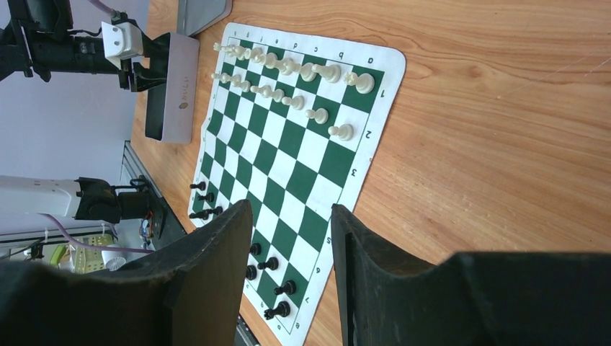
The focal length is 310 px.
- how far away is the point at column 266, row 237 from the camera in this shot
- 0.385 meters
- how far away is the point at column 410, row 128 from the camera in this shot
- 0.247 meters
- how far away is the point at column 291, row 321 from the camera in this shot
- 0.347 meters
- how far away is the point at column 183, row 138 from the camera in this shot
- 0.554 meters
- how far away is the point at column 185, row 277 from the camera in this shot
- 0.067 meters
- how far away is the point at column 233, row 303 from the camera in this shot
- 0.110 meters
